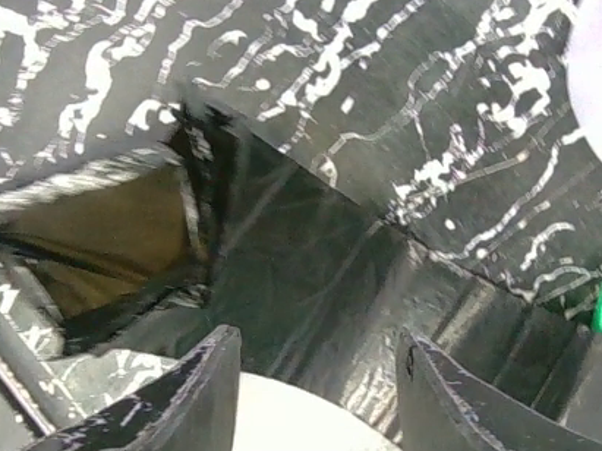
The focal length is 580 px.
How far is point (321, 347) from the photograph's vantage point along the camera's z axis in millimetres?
382

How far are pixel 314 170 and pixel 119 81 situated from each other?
15.5cm

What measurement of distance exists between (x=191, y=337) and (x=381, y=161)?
0.179 metres

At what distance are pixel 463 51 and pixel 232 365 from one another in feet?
0.978

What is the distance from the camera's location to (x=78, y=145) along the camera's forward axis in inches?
16.72

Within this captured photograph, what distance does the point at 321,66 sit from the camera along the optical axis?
0.387 meters

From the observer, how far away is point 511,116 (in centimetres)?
35.9

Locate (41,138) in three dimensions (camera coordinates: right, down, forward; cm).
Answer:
(-18.9, -6.3, 43.1)

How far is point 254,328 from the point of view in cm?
39.1

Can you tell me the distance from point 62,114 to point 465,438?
0.416m

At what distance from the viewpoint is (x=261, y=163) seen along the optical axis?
0.392 m

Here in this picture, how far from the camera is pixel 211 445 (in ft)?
0.354

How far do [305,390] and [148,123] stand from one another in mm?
215

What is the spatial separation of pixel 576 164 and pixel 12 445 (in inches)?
17.61

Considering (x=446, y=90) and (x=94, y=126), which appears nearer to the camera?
(x=446, y=90)

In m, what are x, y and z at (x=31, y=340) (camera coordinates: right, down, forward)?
(-0.202, 0.086, 0.431)

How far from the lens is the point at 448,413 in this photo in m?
0.086

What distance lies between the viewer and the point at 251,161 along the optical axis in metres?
0.393

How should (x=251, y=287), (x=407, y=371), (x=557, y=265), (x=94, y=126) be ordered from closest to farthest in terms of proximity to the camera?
(x=407, y=371) < (x=557, y=265) < (x=251, y=287) < (x=94, y=126)

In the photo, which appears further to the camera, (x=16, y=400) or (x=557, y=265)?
(x=16, y=400)

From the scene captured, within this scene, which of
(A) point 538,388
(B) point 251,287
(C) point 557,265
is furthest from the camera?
(B) point 251,287

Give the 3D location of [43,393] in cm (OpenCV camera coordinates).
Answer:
(-19.5, 12.7, 43.2)

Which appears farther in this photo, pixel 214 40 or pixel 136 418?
pixel 214 40
